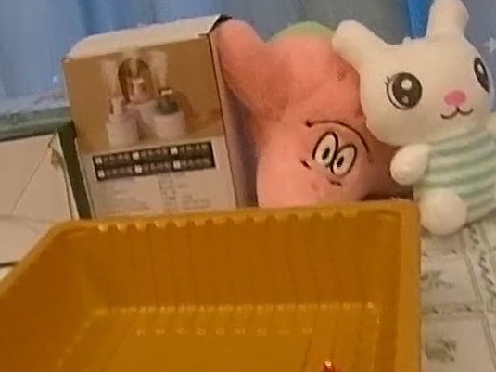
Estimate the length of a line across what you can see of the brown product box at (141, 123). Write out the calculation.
Real size ≈ 14.5 cm
Opposite edges: (77, 134), (237, 109)
Apparent size = sqrt((237 - 77)^2 + (134 - 109)^2) = 162 px
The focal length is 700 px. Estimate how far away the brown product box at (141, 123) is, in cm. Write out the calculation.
Depth = focal length * real size / apparent size = 700 * 14.5 / 162 = 62.7 cm
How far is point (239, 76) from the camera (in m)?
0.571
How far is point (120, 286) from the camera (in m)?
0.522
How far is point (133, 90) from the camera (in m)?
0.573
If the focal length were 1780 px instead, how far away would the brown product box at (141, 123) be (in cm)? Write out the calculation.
Depth = focal length * real size / apparent size = 1780 * 14.5 / 162 = 159.3 cm
